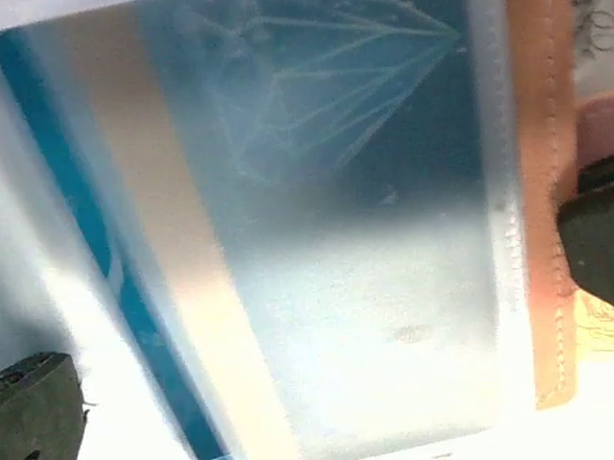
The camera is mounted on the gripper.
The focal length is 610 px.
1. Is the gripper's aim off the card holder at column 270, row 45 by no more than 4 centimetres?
no
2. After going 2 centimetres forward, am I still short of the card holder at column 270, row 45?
no
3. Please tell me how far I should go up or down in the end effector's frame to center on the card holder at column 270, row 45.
up 5.2 centimetres
